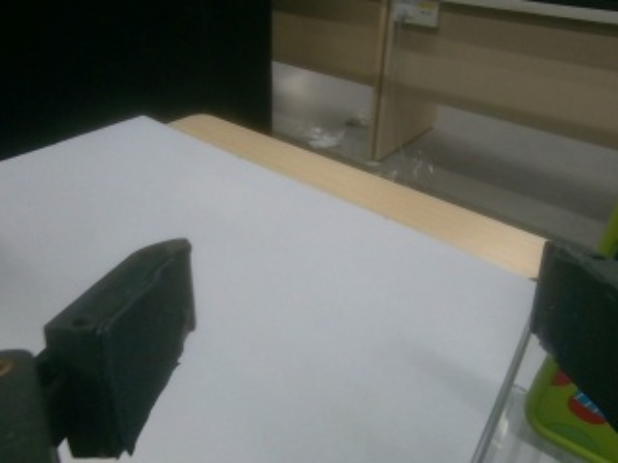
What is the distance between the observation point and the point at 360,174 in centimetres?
50.5

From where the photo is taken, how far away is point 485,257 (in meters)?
0.377

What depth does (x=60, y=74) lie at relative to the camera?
107.2 cm

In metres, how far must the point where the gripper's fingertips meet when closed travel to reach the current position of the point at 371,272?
0.233

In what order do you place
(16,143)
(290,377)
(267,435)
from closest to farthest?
(267,435), (290,377), (16,143)

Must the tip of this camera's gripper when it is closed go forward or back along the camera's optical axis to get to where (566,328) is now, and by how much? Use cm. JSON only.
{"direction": "back", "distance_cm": 2.8}

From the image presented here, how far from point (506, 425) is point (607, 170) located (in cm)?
177.0

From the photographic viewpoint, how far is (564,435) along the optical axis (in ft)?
0.705

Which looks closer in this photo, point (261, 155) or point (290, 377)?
point (290, 377)

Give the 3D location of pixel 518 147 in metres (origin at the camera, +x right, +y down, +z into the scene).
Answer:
(0.904, -0.362, 1.769)

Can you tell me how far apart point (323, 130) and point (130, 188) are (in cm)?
175.2

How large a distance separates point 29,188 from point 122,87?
93.9 centimetres

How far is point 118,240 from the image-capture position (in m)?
0.373

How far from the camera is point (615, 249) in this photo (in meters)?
0.177

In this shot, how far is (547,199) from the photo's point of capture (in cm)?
163.1

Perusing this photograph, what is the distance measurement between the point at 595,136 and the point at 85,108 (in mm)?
1535

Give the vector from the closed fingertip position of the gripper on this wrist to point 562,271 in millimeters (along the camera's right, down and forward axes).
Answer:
(40, 2, -27)

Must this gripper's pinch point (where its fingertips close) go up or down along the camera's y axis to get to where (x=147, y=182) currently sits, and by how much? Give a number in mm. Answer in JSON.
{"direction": "up", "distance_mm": 59}

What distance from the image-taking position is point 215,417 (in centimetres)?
24.1

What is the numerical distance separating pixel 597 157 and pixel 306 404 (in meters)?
1.812

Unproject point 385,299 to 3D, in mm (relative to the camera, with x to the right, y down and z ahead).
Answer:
(58, 52, 317)

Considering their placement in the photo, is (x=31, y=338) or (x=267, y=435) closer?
(x=267, y=435)

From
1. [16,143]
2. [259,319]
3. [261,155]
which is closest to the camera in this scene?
[259,319]

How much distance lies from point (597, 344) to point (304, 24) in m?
1.896

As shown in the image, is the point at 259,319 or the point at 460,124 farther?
the point at 460,124

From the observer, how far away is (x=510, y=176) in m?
1.776

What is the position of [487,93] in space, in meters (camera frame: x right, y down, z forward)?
(0.628, -0.485, 1.444)
